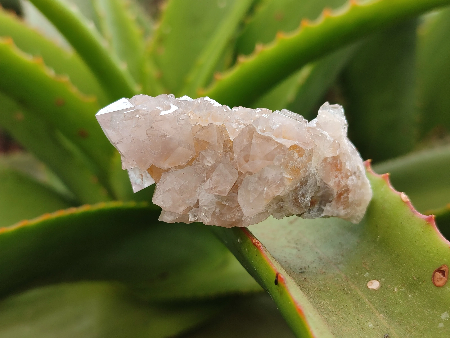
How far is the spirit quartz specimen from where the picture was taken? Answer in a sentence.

I'd say 0.122 m.

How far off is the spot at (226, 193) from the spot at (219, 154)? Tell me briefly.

About 0.009 m.

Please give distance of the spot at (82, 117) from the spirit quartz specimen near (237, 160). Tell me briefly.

roughly 0.077 m

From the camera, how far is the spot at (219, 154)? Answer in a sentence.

Its depth is about 0.124 m.

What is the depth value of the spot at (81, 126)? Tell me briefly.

Depth: 0.182 m.

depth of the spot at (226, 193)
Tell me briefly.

Around 0.122 m.

